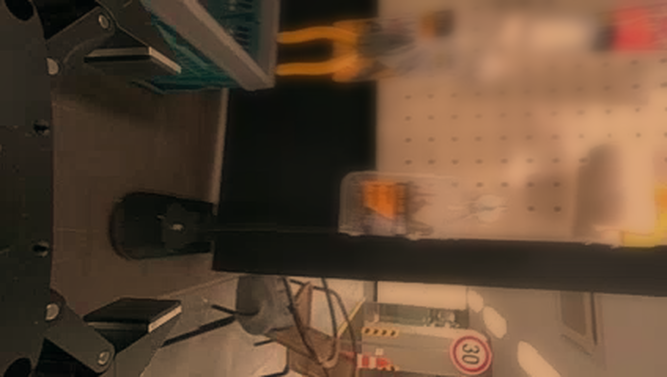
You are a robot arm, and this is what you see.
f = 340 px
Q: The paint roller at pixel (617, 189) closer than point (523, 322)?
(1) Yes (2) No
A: (1) Yes
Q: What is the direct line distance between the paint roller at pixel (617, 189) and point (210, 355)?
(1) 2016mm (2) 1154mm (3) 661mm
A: (1) 2016mm
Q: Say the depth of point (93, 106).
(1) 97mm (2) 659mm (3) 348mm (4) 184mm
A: (3) 348mm
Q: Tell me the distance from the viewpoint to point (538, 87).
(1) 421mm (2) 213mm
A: (1) 421mm
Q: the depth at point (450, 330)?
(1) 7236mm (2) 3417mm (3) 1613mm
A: (2) 3417mm
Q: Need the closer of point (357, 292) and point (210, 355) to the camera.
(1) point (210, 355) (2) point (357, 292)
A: (1) point (210, 355)
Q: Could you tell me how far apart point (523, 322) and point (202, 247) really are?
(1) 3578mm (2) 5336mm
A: (1) 3578mm
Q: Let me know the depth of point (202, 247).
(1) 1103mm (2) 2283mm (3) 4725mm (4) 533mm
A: (4) 533mm
